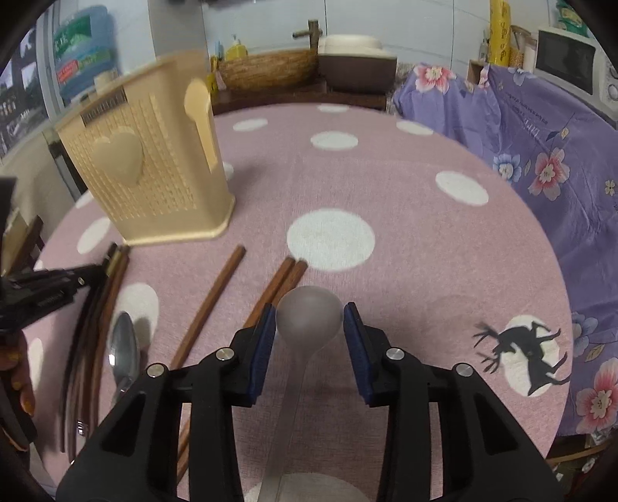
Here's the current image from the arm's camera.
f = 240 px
Question: Straight-line distance, the translucent grey ladle located at (x=309, y=316) to the wicker basket located at (x=265, y=68)? Answer in a sentence.
Answer: A string stretched from the translucent grey ladle located at (x=309, y=316) to the wicker basket located at (x=265, y=68) would measure 29.7 inches.

Question: Work out which of the translucent grey ladle located at (x=309, y=316) and the surface at (x=442, y=116) is closer to the camera. Answer in a sentence.
Answer: Between the surface at (x=442, y=116) and the translucent grey ladle located at (x=309, y=316), the nearer to the camera turns out to be the translucent grey ladle located at (x=309, y=316).

Question: Please report the distance between the lens and the surface at (x=368, y=101). Answer in a sentence.
Answer: The estimated depth of the surface at (x=368, y=101) from the camera is 22.8 inches.

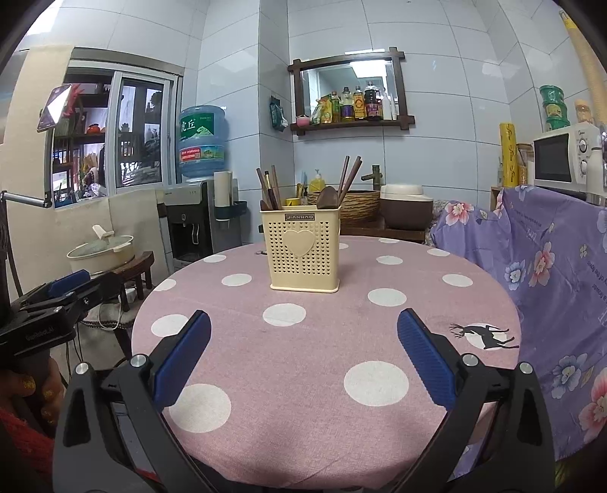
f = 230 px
Question: Straight-line distance, the dark wooden spoon located at (x=327, y=197) to the rice cooker located at (x=406, y=206)? Answer in a sentence.
Answer: A string stretched from the dark wooden spoon located at (x=327, y=197) to the rice cooker located at (x=406, y=206) would measure 23.5 inches.

Question: Work out which of the rice cooker located at (x=406, y=206) and the dark wooden spoon located at (x=327, y=197) is closer to the camera. Answer in a sentence.
Answer: Between the dark wooden spoon located at (x=327, y=197) and the rice cooker located at (x=406, y=206), the nearer to the camera turns out to be the dark wooden spoon.

Question: Please report the distance between the lens and the surface at (x=308, y=387). Answer in a sentence.
Answer: The estimated depth of the surface at (x=308, y=387) from the camera is 8.4 inches.

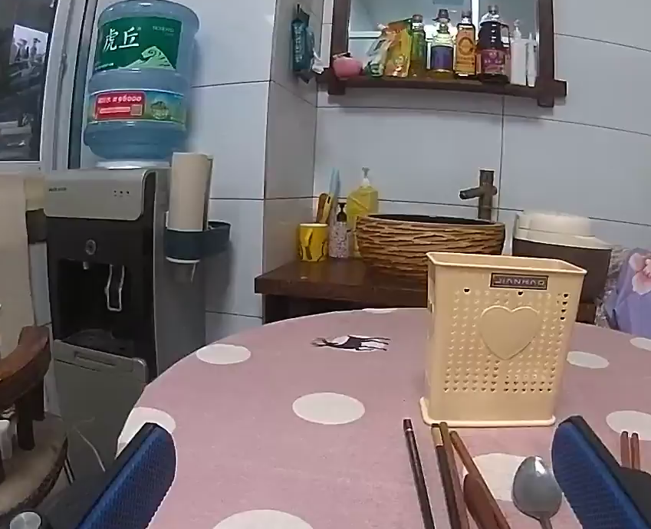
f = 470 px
Question: Straight-line distance, the round pink polka-dot table located at (x=286, y=511) to the steel spoon located at (x=539, y=496)? Answer in a sentence.
Answer: A string stretched from the round pink polka-dot table located at (x=286, y=511) to the steel spoon located at (x=539, y=496) would measure 7.0 inches.

Question: Work out which of the steel spoon located at (x=539, y=496) and the cream perforated utensil holder located at (x=502, y=340) is closer to the camera. Answer in a sentence.
Answer: Between the cream perforated utensil holder located at (x=502, y=340) and the steel spoon located at (x=539, y=496), the nearer to the camera turns out to be the steel spoon.

Question: Please report the distance between the lens and the round pink polka-dot table located at (x=286, y=511). Answer in a sentence.
Answer: The estimated depth of the round pink polka-dot table located at (x=286, y=511) from the camera is 11.3 inches.

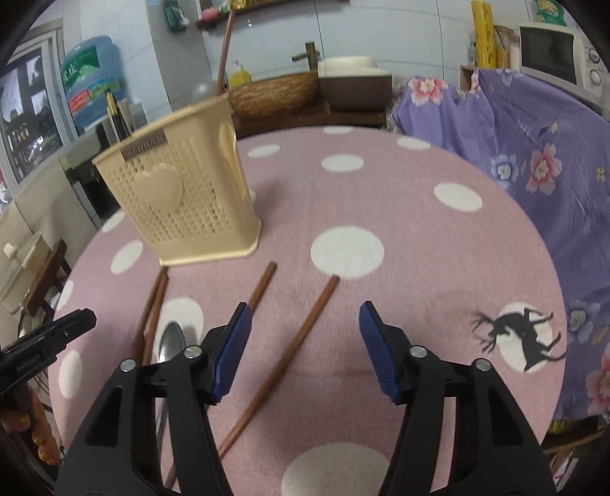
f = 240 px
Question: Straight-line distance, the round table located at (x=419, y=237) to the metal spoon located at (x=172, y=340)? Answer in a sentence.
Answer: A string stretched from the round table located at (x=419, y=237) to the metal spoon located at (x=172, y=340) would measure 9.9 inches.

Question: Work out which of the metal spoon located at (x=172, y=340) and the woven basin located at (x=278, y=95) is closer to the camera. Answer in a sentence.
Answer: Between the woven basin located at (x=278, y=95) and the metal spoon located at (x=172, y=340), the nearer to the camera turns out to be the metal spoon.

Question: Please report the distance between the lens and the round table located at (x=419, y=237). Answer in a sentence.
Answer: The estimated depth of the round table located at (x=419, y=237) from the camera is 8.8 inches.

